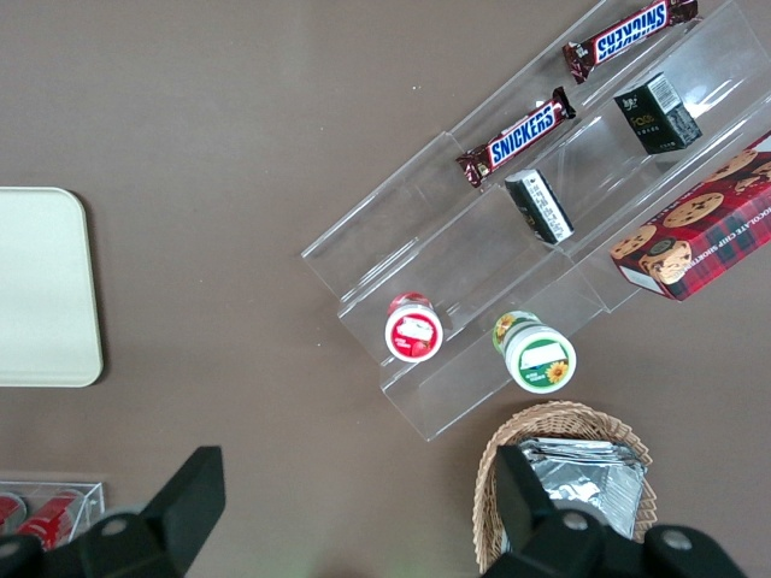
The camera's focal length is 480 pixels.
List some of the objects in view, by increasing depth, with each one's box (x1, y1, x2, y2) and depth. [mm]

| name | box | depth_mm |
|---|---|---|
| white green-lidded cup | [493, 311, 576, 394] | 365 |
| white red-lidded cup | [384, 293, 443, 362] | 396 |
| chocolate candy bar | [505, 170, 573, 244] | 429 |
| chocolate candy bar | [457, 87, 576, 187] | 496 |
| silver foil package | [518, 438, 647, 538] | 580 |
| clear plastic bin | [302, 0, 698, 297] | 588 |
| wicker basket | [472, 401, 657, 573] | 619 |

